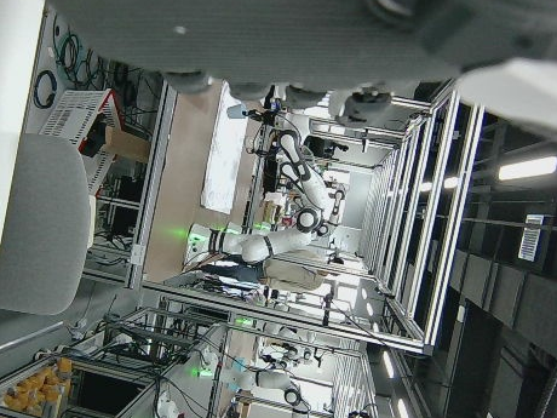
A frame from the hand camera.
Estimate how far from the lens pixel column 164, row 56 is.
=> It's 11.6 cm away.
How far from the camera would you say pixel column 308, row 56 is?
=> That's 11.1 cm.
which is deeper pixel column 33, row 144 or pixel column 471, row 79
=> Pixel column 33, row 144 is deeper.
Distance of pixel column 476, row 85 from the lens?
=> It's roughly 11.3 cm from the lens.
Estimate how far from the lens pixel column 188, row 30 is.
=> 10.6 cm or so.
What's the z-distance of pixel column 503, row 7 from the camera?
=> That's 8.3 cm.
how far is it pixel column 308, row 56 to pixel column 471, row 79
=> roughly 3.2 cm
